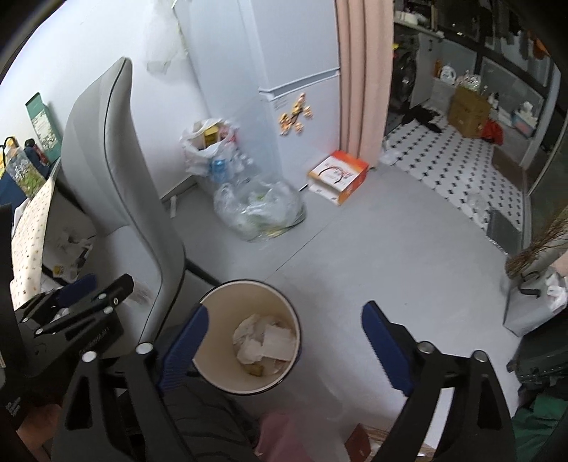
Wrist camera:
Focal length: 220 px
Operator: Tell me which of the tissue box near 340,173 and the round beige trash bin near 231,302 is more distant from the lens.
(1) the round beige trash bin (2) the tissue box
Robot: (2)
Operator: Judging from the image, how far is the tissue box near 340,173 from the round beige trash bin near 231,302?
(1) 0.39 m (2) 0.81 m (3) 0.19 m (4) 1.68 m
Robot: (2)
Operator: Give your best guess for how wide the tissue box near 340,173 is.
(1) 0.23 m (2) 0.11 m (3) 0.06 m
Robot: (1)
